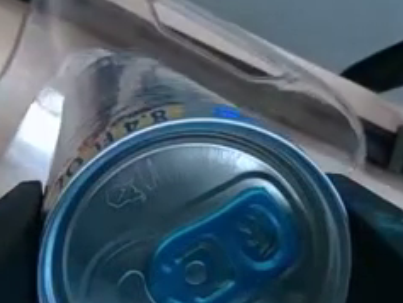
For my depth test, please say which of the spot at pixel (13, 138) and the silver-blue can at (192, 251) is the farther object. The spot at pixel (13, 138)
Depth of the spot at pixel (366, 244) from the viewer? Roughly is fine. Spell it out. Nine centimetres
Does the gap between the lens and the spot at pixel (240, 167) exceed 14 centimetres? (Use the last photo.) No
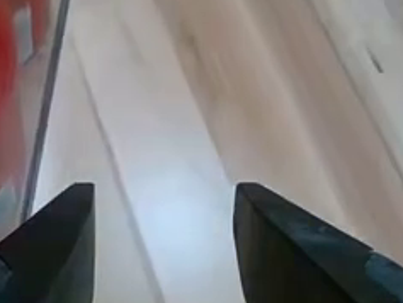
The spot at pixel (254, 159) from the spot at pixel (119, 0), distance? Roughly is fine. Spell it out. Ten centimetres
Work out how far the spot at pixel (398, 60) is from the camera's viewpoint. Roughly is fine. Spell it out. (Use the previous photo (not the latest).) Forty centimetres
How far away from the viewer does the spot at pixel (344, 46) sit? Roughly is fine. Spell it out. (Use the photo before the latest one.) One hundred twenty-nine centimetres
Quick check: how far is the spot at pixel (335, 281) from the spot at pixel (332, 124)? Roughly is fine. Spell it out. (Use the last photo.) Twenty centimetres
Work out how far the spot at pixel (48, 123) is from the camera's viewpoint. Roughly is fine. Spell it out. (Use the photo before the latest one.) Thirty-three centimetres
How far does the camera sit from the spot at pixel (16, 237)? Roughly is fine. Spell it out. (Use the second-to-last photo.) Eight centimetres
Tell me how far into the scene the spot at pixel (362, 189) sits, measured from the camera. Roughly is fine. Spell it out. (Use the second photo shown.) Twenty-six centimetres
